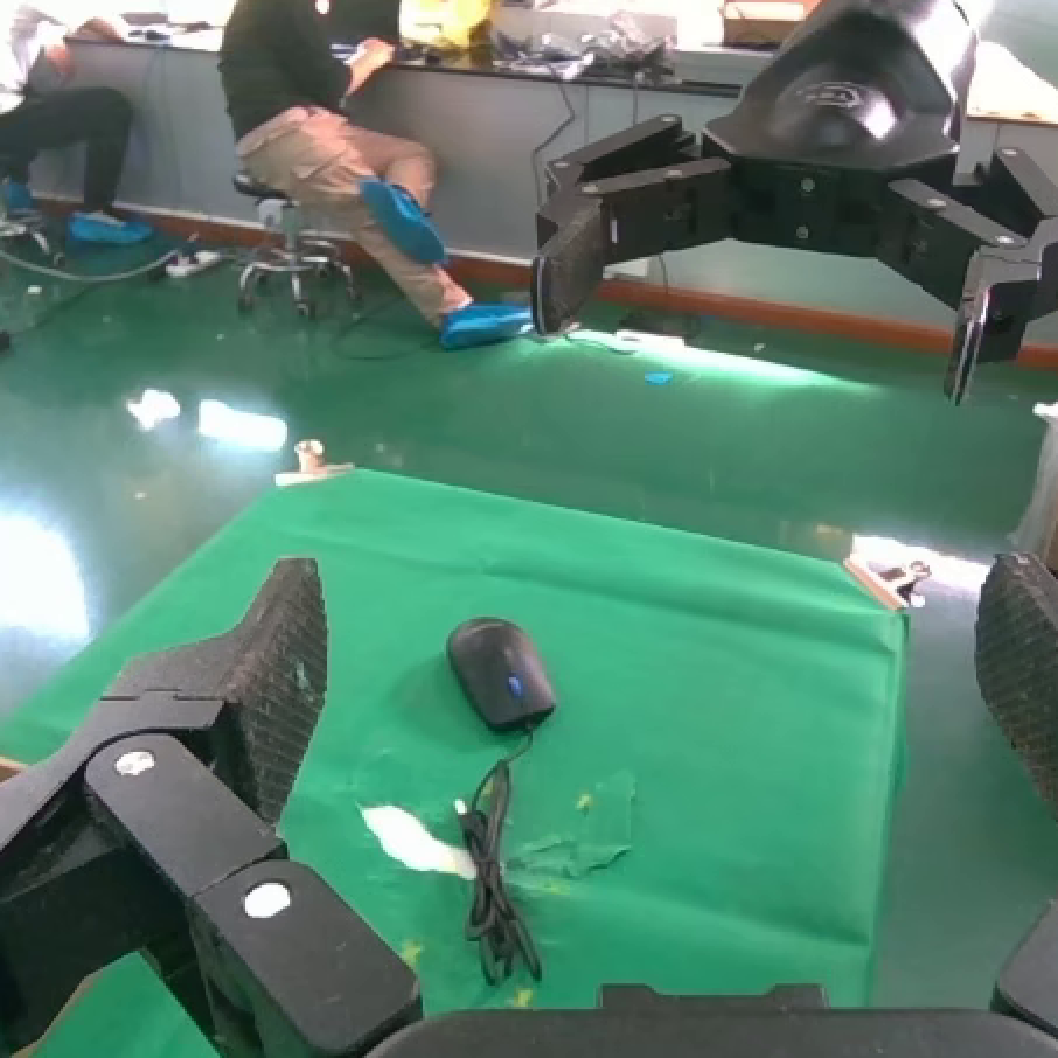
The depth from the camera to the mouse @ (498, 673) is 68.9 cm.
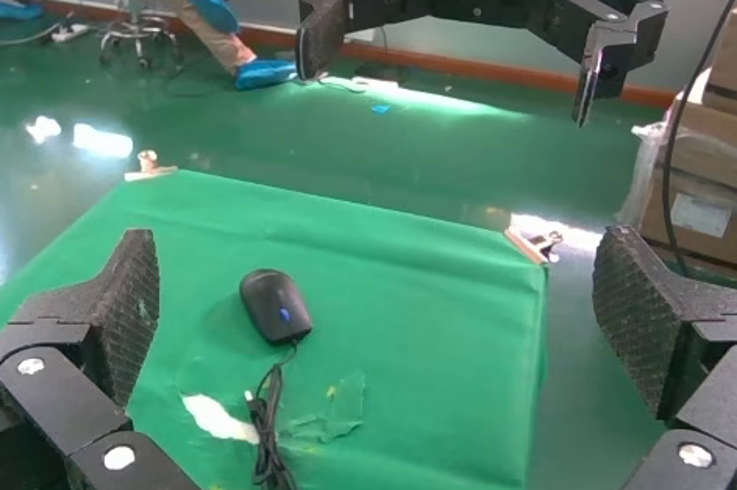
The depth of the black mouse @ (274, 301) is 69.2 cm.
